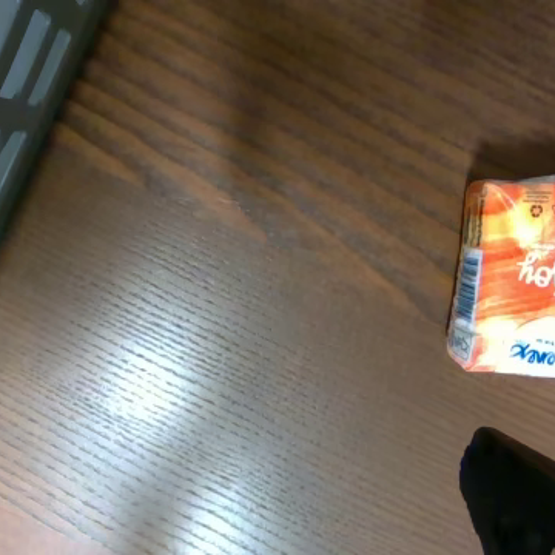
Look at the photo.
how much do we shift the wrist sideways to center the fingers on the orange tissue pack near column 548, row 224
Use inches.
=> Right: 4.8 inches
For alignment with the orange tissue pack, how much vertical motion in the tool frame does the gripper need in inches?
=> Up: 0.4 inches
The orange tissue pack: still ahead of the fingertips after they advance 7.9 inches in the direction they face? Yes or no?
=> No
